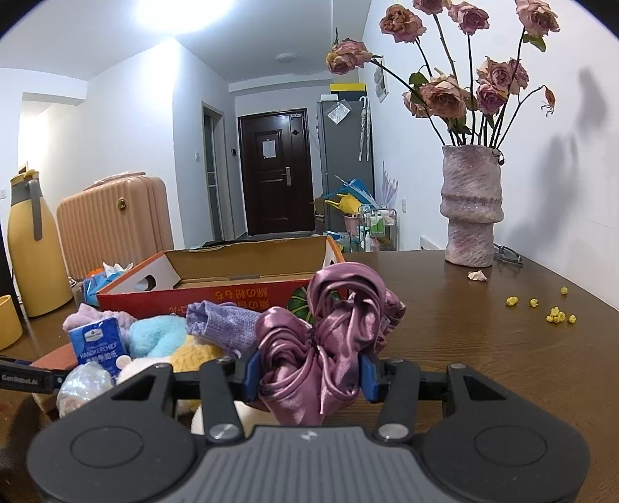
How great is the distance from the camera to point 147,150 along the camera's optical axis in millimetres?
2391

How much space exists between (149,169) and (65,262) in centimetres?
241.1

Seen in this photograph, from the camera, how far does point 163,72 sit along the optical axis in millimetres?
2102

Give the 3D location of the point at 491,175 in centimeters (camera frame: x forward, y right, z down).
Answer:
(43.1, 33.5, -19.2)

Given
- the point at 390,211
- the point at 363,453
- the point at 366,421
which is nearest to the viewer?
the point at 363,453

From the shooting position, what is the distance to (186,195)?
9.066ft

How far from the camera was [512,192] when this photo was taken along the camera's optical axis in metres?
0.593

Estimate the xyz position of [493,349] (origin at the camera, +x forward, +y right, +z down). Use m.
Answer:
(0.258, 0.197, 0.076)

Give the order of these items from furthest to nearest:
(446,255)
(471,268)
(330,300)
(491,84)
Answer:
(446,255) > (471,268) > (491,84) > (330,300)

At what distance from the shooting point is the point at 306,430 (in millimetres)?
56

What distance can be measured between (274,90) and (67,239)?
4504mm

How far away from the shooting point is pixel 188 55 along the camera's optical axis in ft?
7.758

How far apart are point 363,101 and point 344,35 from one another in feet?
2.778

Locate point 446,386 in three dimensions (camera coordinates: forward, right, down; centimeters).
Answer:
(8.4, 4.5, 3.6)

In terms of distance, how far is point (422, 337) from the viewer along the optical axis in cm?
30.2

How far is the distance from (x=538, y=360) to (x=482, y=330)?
0.086 meters

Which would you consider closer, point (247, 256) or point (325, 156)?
point (247, 256)

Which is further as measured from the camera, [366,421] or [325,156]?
[325,156]

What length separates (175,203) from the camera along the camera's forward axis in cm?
259.2

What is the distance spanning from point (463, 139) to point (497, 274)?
26.8 centimetres

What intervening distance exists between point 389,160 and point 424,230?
3.186 ft

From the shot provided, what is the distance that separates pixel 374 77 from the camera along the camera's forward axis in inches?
76.62
